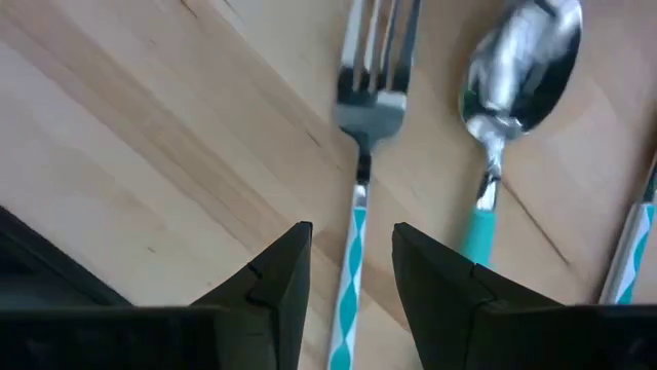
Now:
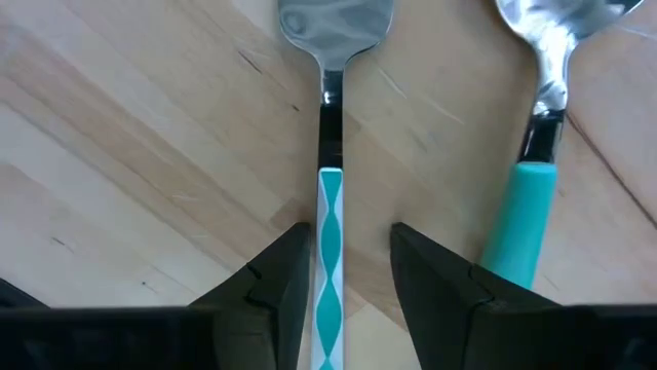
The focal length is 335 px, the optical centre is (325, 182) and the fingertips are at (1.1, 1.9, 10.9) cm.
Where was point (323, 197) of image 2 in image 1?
[354, 226]
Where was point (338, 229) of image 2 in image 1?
[361, 246]
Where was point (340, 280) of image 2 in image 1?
[358, 282]
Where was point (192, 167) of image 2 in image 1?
[261, 200]
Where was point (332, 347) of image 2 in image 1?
[348, 331]
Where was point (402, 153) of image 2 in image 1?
[405, 201]
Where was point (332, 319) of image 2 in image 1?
[350, 310]
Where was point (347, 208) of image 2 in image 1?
[368, 234]
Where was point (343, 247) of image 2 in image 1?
[363, 259]
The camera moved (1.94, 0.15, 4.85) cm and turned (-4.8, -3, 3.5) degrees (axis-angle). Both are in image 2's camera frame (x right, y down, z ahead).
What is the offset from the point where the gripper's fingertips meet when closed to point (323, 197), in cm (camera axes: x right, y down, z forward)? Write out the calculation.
Match in image 1: (354, 226)
Lens distortion: small
Corrected for the turn = (354, 226) rotated by (4.8, 3, -3.5) degrees = (373, 196)
Disparity in x = 373 - 323 = 50 px
Pixels from centre = 373 - 325 = 48 px
Depth = (focal length × move right - pixels from centre × move ahead) / disparity = (335 × 1.94 - 48 × 4.85) / 50 = (649.9 - 232.8) / 50 = 417.1 / 50 = 8.3 cm
Right of the camera = (x - centre x) × depth / focal length = (323 - 325) × 8.3 / 335 = 0.0 cm
Down from the camera = (y - centre y) × depth / focal length = (197 - 182) × 8.3 / 335 = 0.4 cm
From the fingertips = (right, down, depth) - fingertips = (0.0, 0.4, 8.3) - (1.1, 1.9, 10.9) = (-1.1, -1.5, -2.6) cm
Would the fingertips close on that exact spot? no
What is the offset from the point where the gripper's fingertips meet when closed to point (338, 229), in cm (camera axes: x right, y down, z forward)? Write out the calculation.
Match in image 1: (361, 246)
Lens distortion: small
Corrected for the turn = (361, 246) rotated by (4.8, 3, -3.5) degrees = (381, 215)
Disparity in x = 381 - 338 = 43 px
Pixels from centre = 381 - 325 = 56 px
Depth = (focal length × move right - pixels from centre × move ahead) / disparity = (335 × 1.94 - 56 × 4.85) / 43 = (649.9 - 271.6) / 43 = 378.3 / 43 = 8.8 cm
Right of the camera = (x - centre x) × depth / focal length = (338 - 325) × 8.8 / 335 = 0.3 cm
Down from the camera = (y - centre y) × depth / focal length = (229 - 182) × 8.8 / 335 = 1.2 cm
From the fingertips = (right, down, depth) - fingertips = (0.3, 1.2, 8.8) - (1.1, 1.9, 10.9) = (-0.8, -0.7, -2.1) cm
Would the fingertips close on that exact spot? maybe
